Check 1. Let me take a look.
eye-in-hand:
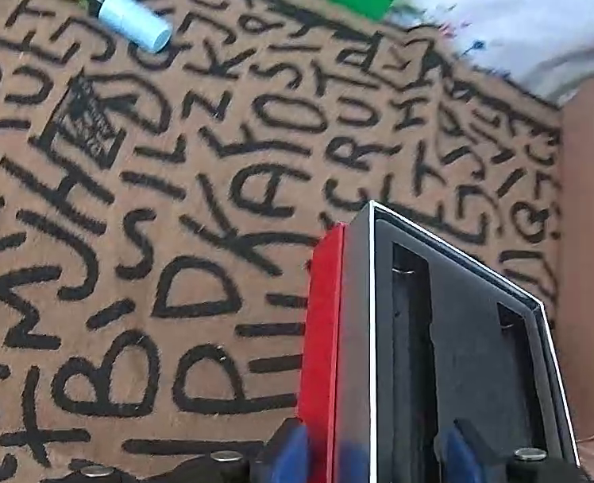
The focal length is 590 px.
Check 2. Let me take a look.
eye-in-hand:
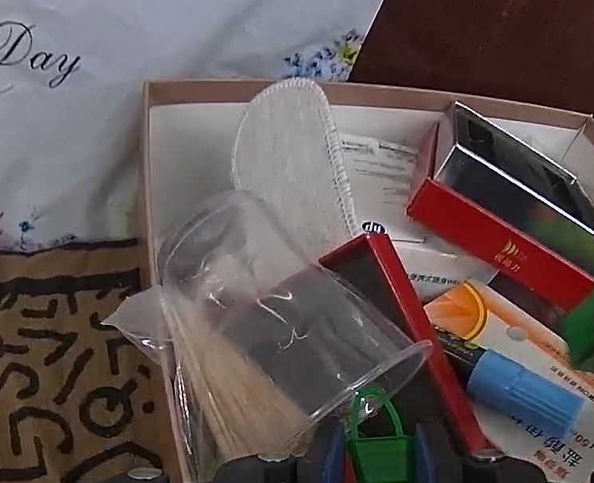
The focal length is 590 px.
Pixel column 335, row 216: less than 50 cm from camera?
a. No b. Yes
b
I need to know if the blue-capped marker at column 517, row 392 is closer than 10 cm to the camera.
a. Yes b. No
b
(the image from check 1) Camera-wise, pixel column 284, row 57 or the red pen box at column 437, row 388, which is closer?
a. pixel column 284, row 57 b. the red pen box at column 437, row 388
b
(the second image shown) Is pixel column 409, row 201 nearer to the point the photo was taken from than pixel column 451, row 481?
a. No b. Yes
a
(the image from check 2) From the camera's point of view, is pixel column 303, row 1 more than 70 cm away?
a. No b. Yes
a
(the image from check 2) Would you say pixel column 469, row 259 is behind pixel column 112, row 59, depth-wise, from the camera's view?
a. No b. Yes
a
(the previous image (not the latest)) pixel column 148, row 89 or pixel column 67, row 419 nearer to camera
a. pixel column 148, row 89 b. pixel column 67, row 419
b
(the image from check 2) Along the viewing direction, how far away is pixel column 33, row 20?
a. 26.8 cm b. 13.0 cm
a
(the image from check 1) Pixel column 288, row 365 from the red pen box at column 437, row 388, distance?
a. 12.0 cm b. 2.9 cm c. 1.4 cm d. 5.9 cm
a
